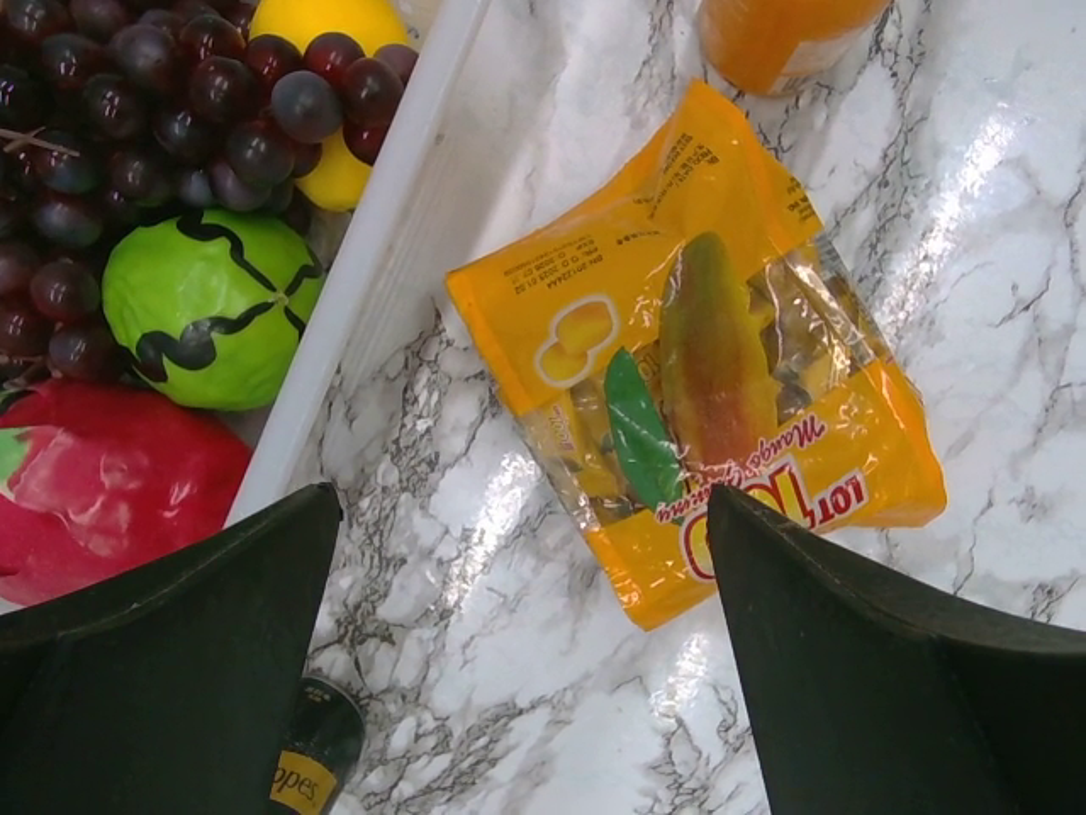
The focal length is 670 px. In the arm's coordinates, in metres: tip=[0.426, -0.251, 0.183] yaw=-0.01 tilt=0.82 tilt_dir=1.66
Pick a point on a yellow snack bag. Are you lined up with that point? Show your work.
Yellow snack bag: pixel (676, 338)
Where the gripper would land if lowered vertically: (557, 451)
Offset right in the image: about 0.042 m
Offset up in the image: about 0.039 m
Image right, in the arm's axes = (cos(yaw), sin(yaw)) = (cos(-0.01), sin(-0.01)) = (1.000, -0.010)
Image up, in the arm's axes = (-sin(yaw), cos(yaw)) = (0.010, 1.000)
Move = offset right * image right + offset up * image up = 0.042 * (1.000, -0.010) + 0.039 * (0.010, 1.000) = (0.042, 0.039) m
Goal = tip + move = (0.426, -0.251) + (0.042, 0.039) = (0.468, -0.212) m
Length of the move = sqrt(0.042^2 + 0.039^2) = 0.057 m
Lined up (within 0.02 m)? 0.057 >= 0.02, so no
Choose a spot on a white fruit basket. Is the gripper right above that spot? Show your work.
White fruit basket: pixel (379, 230)
Where the gripper would land if lowered vertically: (557, 451)
Offset right in the image: about -0.050 m
Offset up in the image: about 0.072 m
Image right, in the arm's axes = (cos(yaw), sin(yaw)) = (cos(-0.01), sin(-0.01)) = (1.000, -0.010)
Image up, in the arm's axes = (-sin(yaw), cos(yaw)) = (0.010, 1.000)
Move = offset right * image right + offset up * image up = -0.050 * (1.000, -0.010) + 0.072 * (0.010, 1.000) = (-0.049, 0.072) m
Goal = tip + move = (0.426, -0.251) + (-0.049, 0.072) = (0.377, -0.179) m
Length of the move = sqrt((-0.049)^2 + 0.072^2) = 0.087 m
Lined up (within 0.02 m)? 0.087 >= 0.02, so no
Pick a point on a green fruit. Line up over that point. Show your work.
Green fruit: pixel (209, 292)
Where the gripper would land if lowered vertically: (557, 451)
Offset right in the image: about -0.118 m
Offset up in the image: about 0.056 m
Image right, in the arm's axes = (cos(yaw), sin(yaw)) = (cos(-0.01), sin(-0.01)) = (1.000, -0.010)
Image up, in the arm's axes = (-sin(yaw), cos(yaw)) = (0.010, 1.000)
Move = offset right * image right + offset up * image up = -0.118 * (1.000, -0.010) + 0.056 * (0.010, 1.000) = (-0.117, 0.057) m
Goal = tip + move = (0.426, -0.251) + (-0.117, 0.057) = (0.309, -0.194) m
Length of the move = sqrt((-0.117)^2 + 0.057^2) = 0.130 m
Lined up before the move (within 0.02 m)? 0.130 >= 0.02, so no
